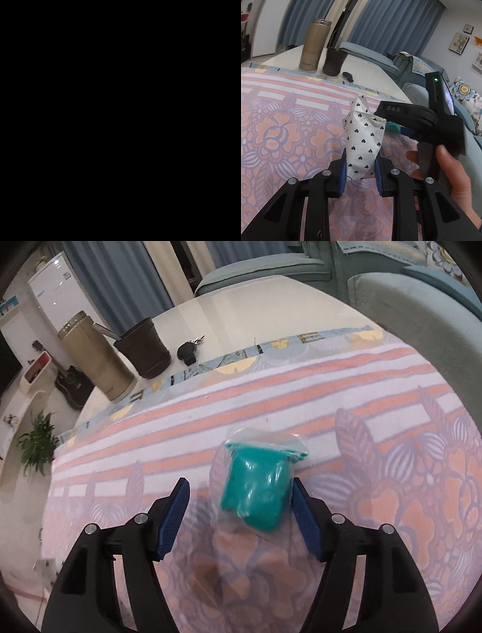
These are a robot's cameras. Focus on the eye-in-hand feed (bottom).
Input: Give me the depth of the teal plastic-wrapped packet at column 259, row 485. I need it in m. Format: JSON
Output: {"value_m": 0.100}
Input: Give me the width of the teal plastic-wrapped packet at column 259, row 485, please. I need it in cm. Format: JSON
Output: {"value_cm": 4.0}
